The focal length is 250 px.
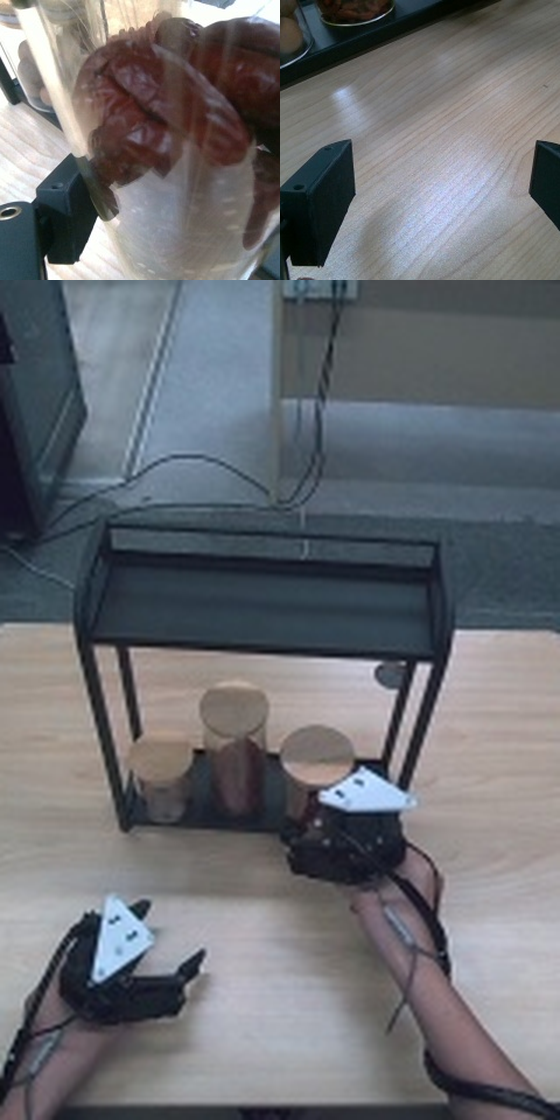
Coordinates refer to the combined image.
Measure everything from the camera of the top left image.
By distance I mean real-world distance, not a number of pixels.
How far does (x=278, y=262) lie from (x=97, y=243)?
0.10m

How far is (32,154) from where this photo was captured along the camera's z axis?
0.20 metres

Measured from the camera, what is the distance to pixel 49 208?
7.0 cm

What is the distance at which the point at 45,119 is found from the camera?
0.750 feet

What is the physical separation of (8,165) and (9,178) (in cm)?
1.3

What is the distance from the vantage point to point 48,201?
0.230 feet

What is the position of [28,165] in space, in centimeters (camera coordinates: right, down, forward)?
(-8.2, 1.9, 19.7)

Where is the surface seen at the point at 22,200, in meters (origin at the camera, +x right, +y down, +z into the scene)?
(-0.078, 0.040, 0.178)

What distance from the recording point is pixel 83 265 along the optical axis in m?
0.15

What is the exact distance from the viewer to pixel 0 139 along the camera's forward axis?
0.21m

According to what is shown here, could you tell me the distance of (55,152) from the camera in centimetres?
20.4

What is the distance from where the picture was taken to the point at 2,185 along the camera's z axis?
18.7 cm

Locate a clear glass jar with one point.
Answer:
(195, 175)
